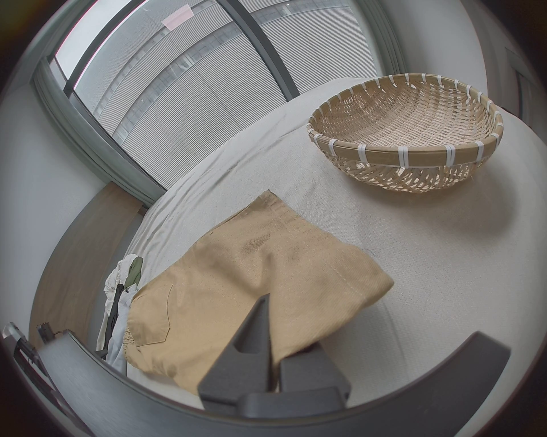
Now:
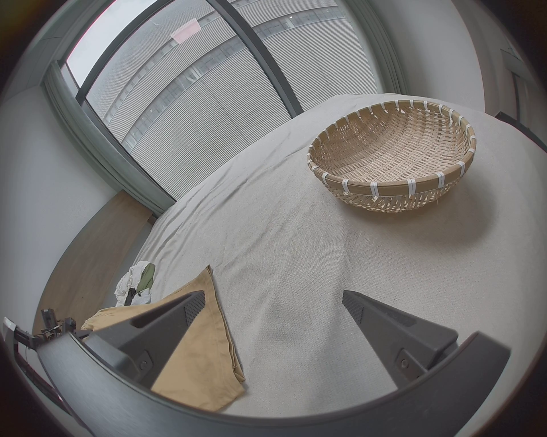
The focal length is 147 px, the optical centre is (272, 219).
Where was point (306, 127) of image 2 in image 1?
[303, 107]
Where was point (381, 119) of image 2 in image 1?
[389, 93]
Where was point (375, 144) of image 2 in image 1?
[384, 120]
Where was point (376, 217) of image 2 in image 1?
[395, 199]
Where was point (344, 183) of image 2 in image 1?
[361, 149]
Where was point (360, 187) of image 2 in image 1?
[383, 153]
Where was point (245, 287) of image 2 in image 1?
hidden
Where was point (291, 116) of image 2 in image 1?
[287, 100]
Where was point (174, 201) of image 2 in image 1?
[165, 190]
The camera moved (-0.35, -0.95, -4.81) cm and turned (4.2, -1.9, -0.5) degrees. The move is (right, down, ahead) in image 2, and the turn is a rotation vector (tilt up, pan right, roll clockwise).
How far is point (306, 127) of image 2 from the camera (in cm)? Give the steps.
In image 1: (303, 107)
Lens distortion: too large to triangulate
Depth ~ 61.5 cm
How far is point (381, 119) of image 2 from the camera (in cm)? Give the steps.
In image 1: (389, 93)
Lens distortion: too large to triangulate
Depth ~ 23.9 cm
